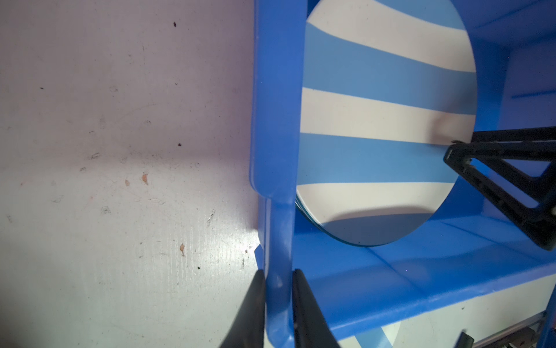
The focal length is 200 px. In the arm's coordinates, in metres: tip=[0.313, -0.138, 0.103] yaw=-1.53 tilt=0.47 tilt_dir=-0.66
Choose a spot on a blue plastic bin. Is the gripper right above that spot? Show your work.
Blue plastic bin: at (468, 255)
Going straight down, the gripper lands at: (277, 283)
Gap right in the picture ~ 0.188 m
Gap up in the picture ~ -0.032 m (as if seen from straight overhead; perspective puts the point's pixel above the landing spot)
Picture right, in the arm's axes = (cos(yaw), sin(yaw)) = (cos(-1.53), sin(-1.53)) = (0.041, -0.999)
Picture up, in the arm's axes = (-sin(yaw), cos(yaw)) = (0.999, 0.041)
Move = gap right * picture right + gap up * picture up = 0.188 * (0.041, -0.999) + (-0.032) * (0.999, 0.041) = (-0.024, -0.189) m
Target = tip + move = (0.313, -0.138) + (-0.024, -0.189) = (0.289, -0.327) m
Length of the move = sqrt((-0.024)**2 + (-0.189)**2) = 0.191 m
Lined up (within 0.02 m)? 0.191 >= 0.02, so no
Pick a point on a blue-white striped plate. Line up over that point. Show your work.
Blue-white striped plate: at (389, 103)
Going straight down, the gripper lands at: (277, 283)
Gap right in the picture ~ 0.111 m
Gap up in the picture ~ 0.094 m
Picture right, in the arm's axes = (cos(yaw), sin(yaw)) = (cos(-1.53), sin(-1.53)) = (0.041, -0.999)
Picture up, in the arm's axes = (-sin(yaw), cos(yaw)) = (0.999, 0.041)
Move = gap right * picture right + gap up * picture up = 0.111 * (0.041, -0.999) + 0.094 * (0.999, 0.041) = (0.098, -0.107) m
Target = tip + move = (0.313, -0.138) + (0.098, -0.107) = (0.411, -0.245) m
Length of the move = sqrt(0.098**2 + (-0.107)**2) = 0.145 m
Lined up before moving (within 0.02 m)? 0.145 >= 0.02, so no
